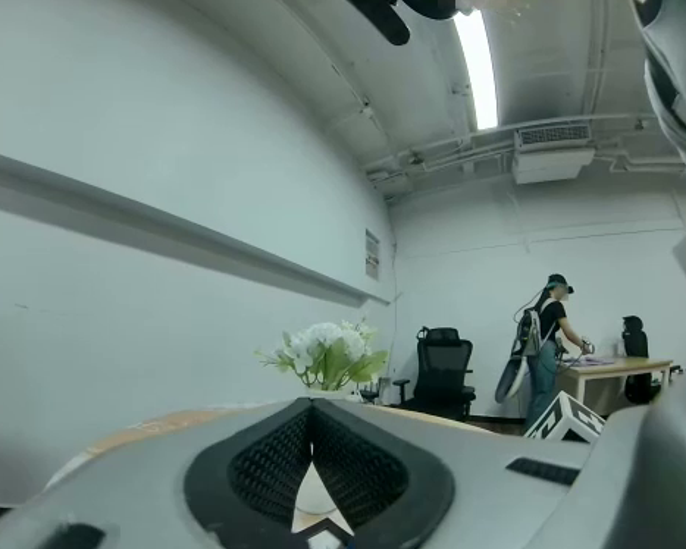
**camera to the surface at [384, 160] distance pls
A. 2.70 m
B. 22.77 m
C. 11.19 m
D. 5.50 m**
A

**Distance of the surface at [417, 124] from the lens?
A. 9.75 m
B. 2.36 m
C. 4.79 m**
B

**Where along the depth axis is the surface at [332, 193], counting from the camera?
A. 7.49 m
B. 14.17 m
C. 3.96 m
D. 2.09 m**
D

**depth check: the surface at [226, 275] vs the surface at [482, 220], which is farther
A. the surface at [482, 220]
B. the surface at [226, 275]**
A

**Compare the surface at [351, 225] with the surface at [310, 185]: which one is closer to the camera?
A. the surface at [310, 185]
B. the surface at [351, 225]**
A

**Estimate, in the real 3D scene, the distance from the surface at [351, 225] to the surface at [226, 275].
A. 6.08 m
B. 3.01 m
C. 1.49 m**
C

